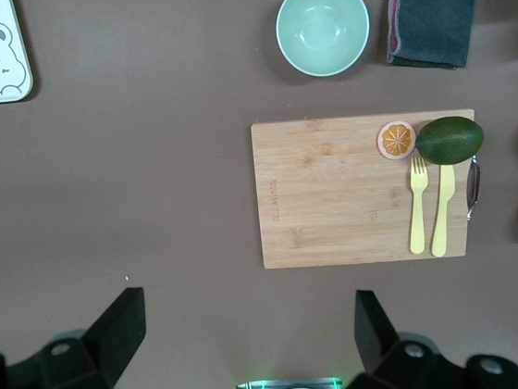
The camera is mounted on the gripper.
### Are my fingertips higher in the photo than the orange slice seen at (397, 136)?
No.

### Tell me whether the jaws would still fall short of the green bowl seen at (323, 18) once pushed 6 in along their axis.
Yes.

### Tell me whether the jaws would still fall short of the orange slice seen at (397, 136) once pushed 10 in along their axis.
Yes.

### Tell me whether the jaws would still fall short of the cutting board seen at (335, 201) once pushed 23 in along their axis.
No.

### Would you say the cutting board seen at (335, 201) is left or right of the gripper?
Pretty sure it's right.

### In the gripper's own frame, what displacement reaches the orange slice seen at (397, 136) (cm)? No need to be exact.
In the end effector's own frame, reaching the orange slice seen at (397, 136) takes a move of 19 cm right, 6 cm up and 37 cm forward.

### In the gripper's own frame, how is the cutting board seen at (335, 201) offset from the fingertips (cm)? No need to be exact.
In gripper coordinates, the offset from the fingertips to the cutting board seen at (335, 201) is 11 cm right, 4 cm down and 39 cm forward.

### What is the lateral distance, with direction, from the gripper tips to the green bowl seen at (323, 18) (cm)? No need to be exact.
Roughly 8 cm right for the green bowl seen at (323, 18).

